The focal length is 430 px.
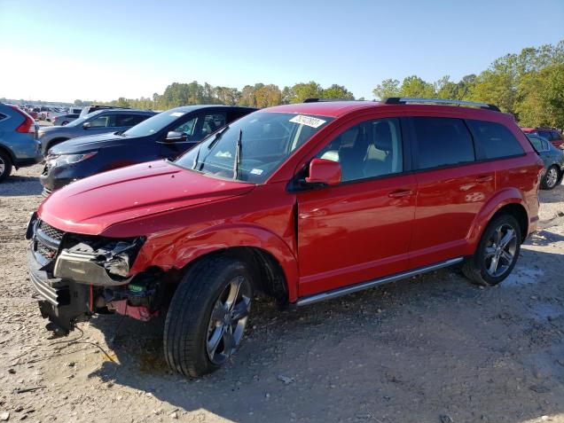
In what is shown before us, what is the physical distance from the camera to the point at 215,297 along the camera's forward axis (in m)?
2.74

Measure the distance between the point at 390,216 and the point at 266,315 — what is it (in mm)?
1381

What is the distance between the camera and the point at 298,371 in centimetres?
303

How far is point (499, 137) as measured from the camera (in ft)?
15.1

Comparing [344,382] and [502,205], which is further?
[502,205]

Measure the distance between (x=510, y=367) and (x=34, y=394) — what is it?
3.28 m

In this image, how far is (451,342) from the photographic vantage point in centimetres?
351

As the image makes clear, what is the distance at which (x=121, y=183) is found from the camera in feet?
10.7

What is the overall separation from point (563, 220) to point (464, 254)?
501 centimetres

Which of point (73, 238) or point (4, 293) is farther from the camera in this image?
point (4, 293)

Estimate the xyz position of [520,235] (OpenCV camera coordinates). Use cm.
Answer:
(269, 27, 484)

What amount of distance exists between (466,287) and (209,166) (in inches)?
121

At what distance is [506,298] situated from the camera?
4448 mm

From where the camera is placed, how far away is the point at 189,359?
8.92 feet

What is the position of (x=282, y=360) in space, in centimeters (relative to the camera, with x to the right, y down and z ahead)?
(0, 109, 315)

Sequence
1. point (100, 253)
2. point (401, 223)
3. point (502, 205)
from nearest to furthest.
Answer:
point (100, 253)
point (401, 223)
point (502, 205)

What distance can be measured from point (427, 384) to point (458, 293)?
1821mm

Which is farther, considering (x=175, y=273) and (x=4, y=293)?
(x=4, y=293)

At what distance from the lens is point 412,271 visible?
3894 mm

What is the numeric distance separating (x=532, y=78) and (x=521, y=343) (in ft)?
177

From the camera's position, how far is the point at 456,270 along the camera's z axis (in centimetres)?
504

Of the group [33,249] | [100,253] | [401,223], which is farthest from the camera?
[401,223]

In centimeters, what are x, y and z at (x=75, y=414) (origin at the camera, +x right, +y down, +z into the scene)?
(-119, 118, 248)
